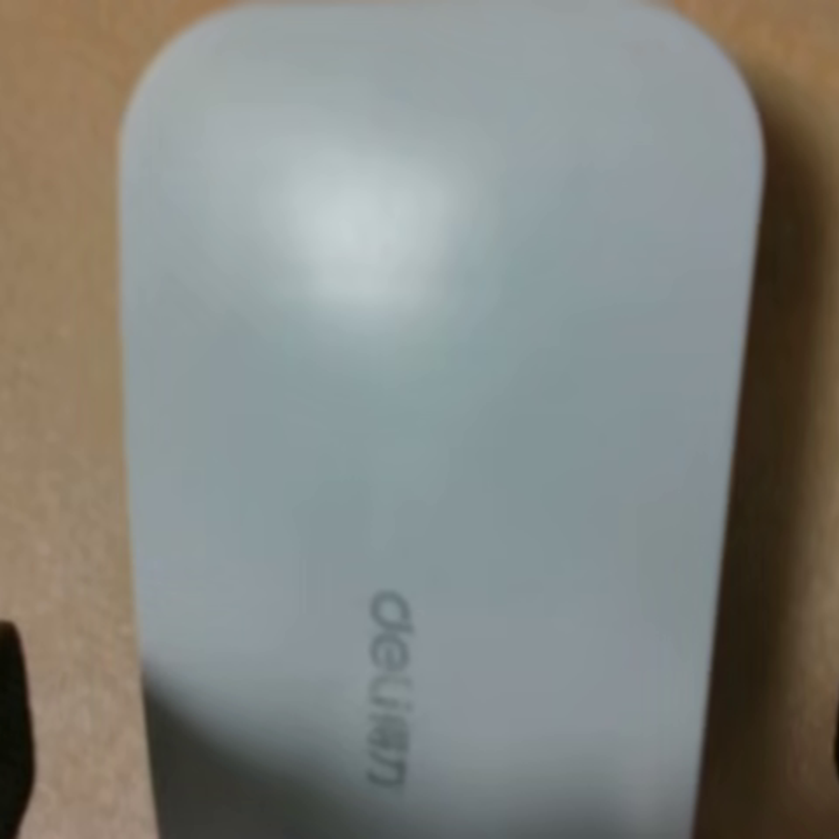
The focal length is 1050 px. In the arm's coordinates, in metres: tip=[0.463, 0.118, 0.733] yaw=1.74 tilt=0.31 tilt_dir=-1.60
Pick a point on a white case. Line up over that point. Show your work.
White case: pixel (430, 436)
Where the gripper would land: (431, 696)
Offset right in the image ~ 0.003 m
Offset up in the image ~ 0.035 m
Image right, in the arm's axes = (cos(yaw), sin(yaw)) = (cos(1.74), sin(1.74)) = (-0.168, 0.986)
Image up, in the arm's axes = (-sin(yaw), cos(yaw)) = (-0.986, -0.168)
Move = offset right * image right + offset up * image up = 0.003 * (-0.168, 0.986) + 0.035 * (-0.986, -0.168) = (-0.035, -0.003) m
Goal = tip + move = (0.463, 0.118) + (-0.035, -0.003) = (0.428, 0.115) m
Distance to move = sqrt((-0.035)**2 + (-0.003)**2) = 0.035 m
Lined up before moving (within 0.02 m)? 0.035 >= 0.02, so no
